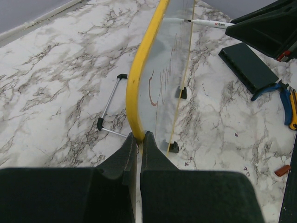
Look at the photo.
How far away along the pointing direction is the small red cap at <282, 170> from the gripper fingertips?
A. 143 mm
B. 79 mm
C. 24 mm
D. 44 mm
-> B
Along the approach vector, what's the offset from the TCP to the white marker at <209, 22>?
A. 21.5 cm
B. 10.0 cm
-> A
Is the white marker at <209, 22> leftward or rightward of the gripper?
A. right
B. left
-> A
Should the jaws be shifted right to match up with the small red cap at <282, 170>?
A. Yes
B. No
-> A
